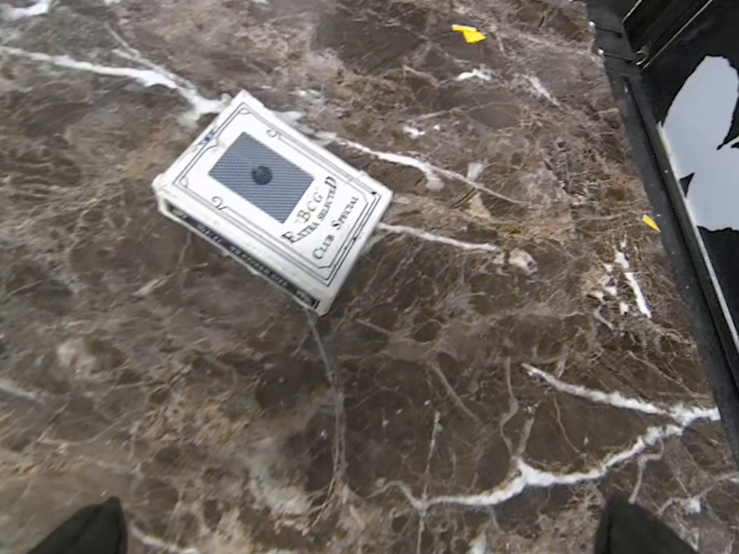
How far is it, along the gripper's heading, from the fingertips to the white card box near column 272, row 200, in centimeters?
=> The white card box near column 272, row 200: 14.2 centimetres.
How far to the side of the end effector does the white card box near column 272, row 200 lie, in centimeters?
=> About 3.9 centimetres left.
Teleop check: in the wrist view, should I jog up or down to line up with the white card box near column 272, row 200, and how far, in centimeters?
=> Offset is 0.5 centimetres up.
